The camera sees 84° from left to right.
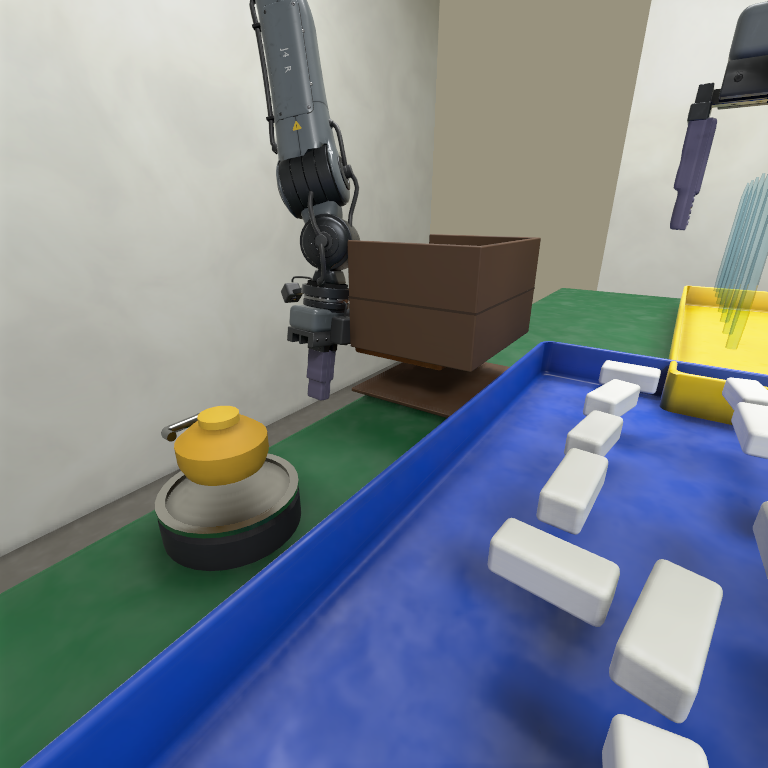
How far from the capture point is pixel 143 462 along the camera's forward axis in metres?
1.584

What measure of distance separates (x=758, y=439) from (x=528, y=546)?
0.833 ft

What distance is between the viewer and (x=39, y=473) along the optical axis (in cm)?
131.3

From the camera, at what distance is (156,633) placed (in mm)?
262

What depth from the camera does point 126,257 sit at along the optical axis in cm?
138.6

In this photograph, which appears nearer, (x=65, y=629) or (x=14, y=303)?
(x=65, y=629)

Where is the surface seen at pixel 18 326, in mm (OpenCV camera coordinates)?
(-1028, -162, 1193)

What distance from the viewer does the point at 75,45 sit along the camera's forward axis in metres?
1.165

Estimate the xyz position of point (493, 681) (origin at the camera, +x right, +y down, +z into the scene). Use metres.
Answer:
(0.059, 0.160, 0.228)

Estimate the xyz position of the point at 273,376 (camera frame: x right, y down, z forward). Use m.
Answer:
(-0.529, -0.036, 2.031)

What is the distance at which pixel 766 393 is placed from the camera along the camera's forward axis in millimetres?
407

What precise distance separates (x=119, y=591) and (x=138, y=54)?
162.3cm

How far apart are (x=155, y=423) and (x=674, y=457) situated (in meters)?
1.634

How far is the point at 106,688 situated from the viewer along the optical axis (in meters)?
0.232

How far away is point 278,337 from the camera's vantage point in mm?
2004

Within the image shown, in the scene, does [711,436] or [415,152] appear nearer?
[711,436]

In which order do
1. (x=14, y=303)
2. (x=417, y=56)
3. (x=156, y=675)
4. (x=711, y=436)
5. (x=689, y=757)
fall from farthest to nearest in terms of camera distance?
(x=417, y=56) → (x=14, y=303) → (x=711, y=436) → (x=156, y=675) → (x=689, y=757)

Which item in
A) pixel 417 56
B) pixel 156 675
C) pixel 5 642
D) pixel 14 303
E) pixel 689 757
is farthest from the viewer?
pixel 417 56

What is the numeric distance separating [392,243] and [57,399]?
51.93 inches

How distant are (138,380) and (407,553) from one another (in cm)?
149.0

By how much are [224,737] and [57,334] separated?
1.437m

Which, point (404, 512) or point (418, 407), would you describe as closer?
point (404, 512)

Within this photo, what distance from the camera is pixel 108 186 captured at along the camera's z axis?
1301 millimetres
